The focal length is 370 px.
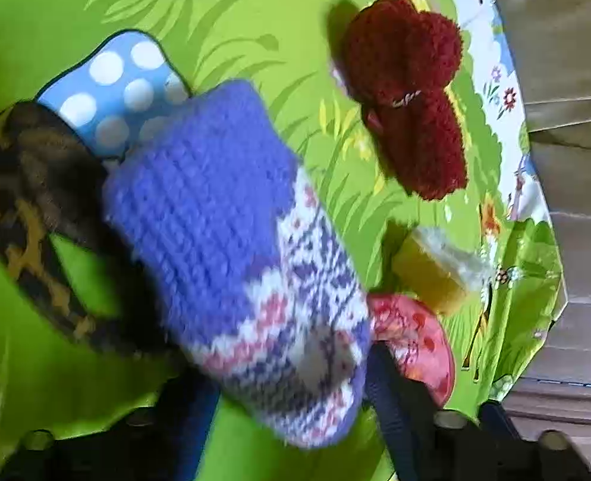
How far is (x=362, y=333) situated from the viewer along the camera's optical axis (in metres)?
0.14

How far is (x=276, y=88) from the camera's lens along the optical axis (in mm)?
149

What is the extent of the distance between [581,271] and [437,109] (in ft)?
2.40

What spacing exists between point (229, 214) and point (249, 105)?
32 millimetres

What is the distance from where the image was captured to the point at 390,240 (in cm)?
22.5

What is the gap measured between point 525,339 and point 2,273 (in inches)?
24.66

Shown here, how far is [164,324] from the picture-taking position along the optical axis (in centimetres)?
7.5

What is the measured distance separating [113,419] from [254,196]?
81 millimetres

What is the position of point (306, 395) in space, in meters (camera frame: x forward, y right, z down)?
(0.103, 0.003, 0.046)

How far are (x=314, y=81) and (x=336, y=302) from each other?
0.11m

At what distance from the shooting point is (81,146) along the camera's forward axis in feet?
0.27

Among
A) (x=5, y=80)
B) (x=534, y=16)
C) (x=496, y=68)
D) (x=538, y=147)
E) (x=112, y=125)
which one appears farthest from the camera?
(x=538, y=147)

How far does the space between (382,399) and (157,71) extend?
123 mm

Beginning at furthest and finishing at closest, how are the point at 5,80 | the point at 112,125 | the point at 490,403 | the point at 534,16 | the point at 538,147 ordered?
the point at 538,147
the point at 534,16
the point at 490,403
the point at 112,125
the point at 5,80

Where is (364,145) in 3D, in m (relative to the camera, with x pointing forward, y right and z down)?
(0.203, 0.040, -0.054)

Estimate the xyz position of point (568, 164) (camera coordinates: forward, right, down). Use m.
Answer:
(0.542, 0.515, -0.149)

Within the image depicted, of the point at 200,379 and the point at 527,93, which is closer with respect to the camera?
the point at 200,379

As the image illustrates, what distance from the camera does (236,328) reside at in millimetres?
81

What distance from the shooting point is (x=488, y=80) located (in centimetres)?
46.0

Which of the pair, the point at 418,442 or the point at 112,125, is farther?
the point at 112,125

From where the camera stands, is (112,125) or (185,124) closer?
(185,124)

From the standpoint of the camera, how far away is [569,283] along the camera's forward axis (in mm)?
676

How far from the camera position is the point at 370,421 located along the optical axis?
8.41 inches
